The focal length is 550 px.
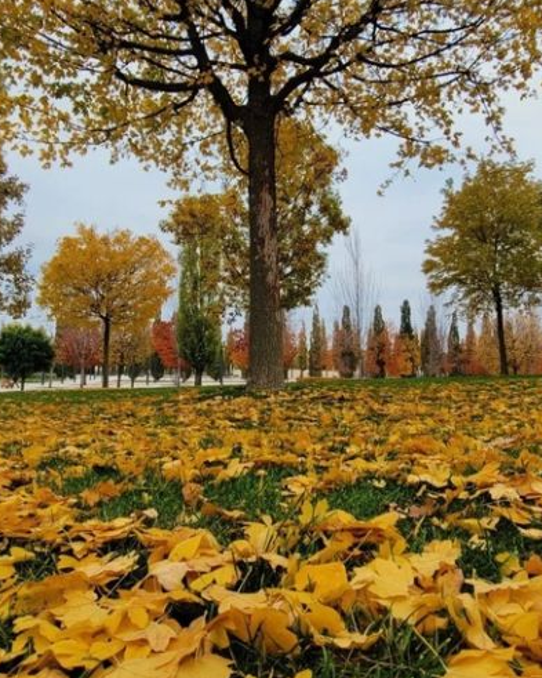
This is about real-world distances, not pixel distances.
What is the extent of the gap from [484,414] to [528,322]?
39209 millimetres

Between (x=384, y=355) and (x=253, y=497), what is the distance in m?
41.4

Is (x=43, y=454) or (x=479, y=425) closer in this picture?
(x=43, y=454)

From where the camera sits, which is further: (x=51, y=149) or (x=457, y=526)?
(x=51, y=149)

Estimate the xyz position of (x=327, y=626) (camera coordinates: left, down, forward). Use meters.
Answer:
(-0.10, 0.49, 0.93)

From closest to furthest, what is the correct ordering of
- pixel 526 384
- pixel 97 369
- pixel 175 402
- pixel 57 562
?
pixel 57 562
pixel 175 402
pixel 526 384
pixel 97 369

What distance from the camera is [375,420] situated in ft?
12.8

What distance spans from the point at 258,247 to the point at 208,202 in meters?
9.30

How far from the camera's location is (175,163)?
9280 mm

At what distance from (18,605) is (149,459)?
144 centimetres

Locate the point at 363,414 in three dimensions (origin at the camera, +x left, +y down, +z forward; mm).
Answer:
(-716, 587, 4239)

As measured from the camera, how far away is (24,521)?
161 centimetres

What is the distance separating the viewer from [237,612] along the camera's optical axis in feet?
3.00

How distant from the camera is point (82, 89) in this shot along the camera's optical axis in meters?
6.49

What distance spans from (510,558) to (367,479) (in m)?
0.93

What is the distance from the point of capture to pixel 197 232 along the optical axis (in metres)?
17.0

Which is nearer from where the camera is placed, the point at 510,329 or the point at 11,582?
the point at 11,582

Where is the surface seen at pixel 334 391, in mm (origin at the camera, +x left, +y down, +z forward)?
(-799, 659, 6892)

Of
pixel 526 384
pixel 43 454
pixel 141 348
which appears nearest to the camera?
pixel 43 454

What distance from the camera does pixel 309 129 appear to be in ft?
32.0

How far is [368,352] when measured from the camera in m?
42.8

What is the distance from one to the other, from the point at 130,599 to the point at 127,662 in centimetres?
21

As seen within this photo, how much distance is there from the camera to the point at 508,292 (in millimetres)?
21832
